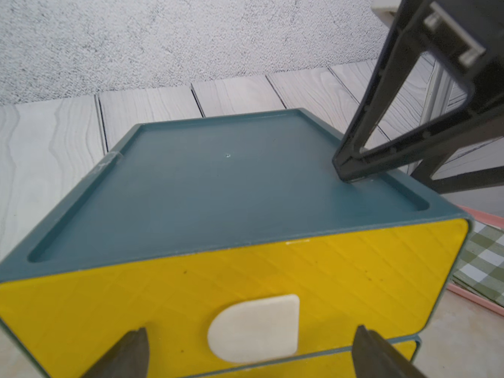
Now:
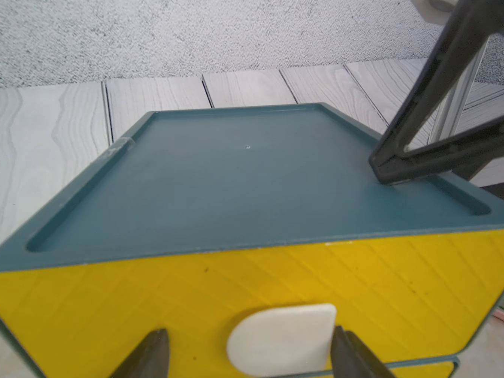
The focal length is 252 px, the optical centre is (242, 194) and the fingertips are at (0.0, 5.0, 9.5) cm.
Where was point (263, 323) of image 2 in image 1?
[237, 315]
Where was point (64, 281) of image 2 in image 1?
[62, 288]
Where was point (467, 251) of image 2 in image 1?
[410, 242]
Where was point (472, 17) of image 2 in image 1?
[401, 41]
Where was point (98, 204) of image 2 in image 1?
[93, 214]
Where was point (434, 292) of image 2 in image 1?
[388, 279]
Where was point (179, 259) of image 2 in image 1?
[162, 258]
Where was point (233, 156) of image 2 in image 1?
[215, 165]
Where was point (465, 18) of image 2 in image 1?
[396, 41]
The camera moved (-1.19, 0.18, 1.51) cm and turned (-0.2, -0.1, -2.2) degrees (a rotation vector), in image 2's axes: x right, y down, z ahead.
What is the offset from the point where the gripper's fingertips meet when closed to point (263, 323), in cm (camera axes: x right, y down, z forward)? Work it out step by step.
Match in image 1: (237, 315)
Lens distortion: small
With the camera's turn undone = (237, 315) rotated by (0.2, 0.1, 2.2) degrees = (233, 314)
Disparity in x = 233 − 263 = -30 px
Pixels from centre = 233 − 242 = -9 px
Depth = (focal length × move right − pixels from centre × move ahead) ÷ disparity = (252 × (-1.19) − (-9) × 1.51) ÷ (-30) = (-299.88 − (-13.59)) ÷ (-30) = -286.29 ÷ (-30) = 9.5 cm
Right of the camera ≈ 0.8 cm
Down from the camera ≈ 4.6 cm
From the fingertips = (right, down, depth) − fingertips = (0.8, 4.6, 9.5) − (0.0, 5.0, 9.5) = (0.8, -0.4, 0.0) cm
If I closed now, would that point be between the fingertips? yes
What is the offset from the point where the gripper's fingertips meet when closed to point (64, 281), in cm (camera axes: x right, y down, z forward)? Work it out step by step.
Match in image 1: (62, 288)
Lens distortion: small
With the camera's turn undone = (62, 288) rotated by (0.2, 0.1, 2.2) degrees = (59, 280)
Disparity in x = 59 − 64 = -5 px, too small to triangulate
Depth by eye ≈ 7.7 cm
Right of the camera ≈ -5.5 cm
Down from the camera ≈ 2.5 cm
From the fingertips = (right, down, depth) − fingertips = (-5.5, 2.5, 7.7) − (0.0, 5.0, 9.5) = (-5.5, -2.5, -1.8) cm
If I closed now, would that point be between the fingertips? no
